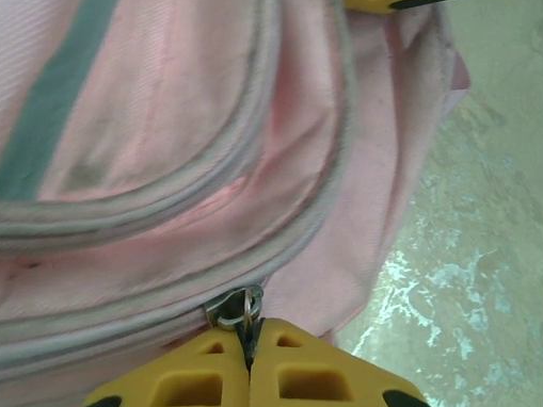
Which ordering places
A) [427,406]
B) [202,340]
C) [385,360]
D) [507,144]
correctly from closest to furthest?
[427,406]
[202,340]
[385,360]
[507,144]

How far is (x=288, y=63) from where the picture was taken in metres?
0.098

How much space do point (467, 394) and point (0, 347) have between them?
0.199 metres

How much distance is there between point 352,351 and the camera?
7.68 inches

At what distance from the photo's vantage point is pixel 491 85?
0.279 meters

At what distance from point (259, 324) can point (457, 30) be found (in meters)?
0.279

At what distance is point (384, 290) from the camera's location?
0.210 m

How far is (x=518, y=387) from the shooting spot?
209mm

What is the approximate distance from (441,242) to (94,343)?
0.628ft

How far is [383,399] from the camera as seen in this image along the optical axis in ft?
0.203

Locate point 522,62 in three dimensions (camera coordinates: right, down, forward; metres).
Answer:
(0.172, -0.097, 0.294)

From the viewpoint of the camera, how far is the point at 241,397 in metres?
0.062

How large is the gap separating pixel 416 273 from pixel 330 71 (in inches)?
5.88

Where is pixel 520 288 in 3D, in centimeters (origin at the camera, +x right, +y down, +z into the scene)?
(13.1, 4.5, 22.9)

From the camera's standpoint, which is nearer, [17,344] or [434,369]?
[17,344]

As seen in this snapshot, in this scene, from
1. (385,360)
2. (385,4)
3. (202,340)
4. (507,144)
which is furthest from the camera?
(507,144)

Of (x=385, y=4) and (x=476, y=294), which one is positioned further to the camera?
(x=476, y=294)

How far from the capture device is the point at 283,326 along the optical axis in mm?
89

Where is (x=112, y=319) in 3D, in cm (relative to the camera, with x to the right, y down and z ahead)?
(-3.1, 2.3, 8.1)

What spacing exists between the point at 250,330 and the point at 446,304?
0.161 m

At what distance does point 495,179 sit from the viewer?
0.252 m

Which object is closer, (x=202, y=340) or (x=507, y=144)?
(x=202, y=340)
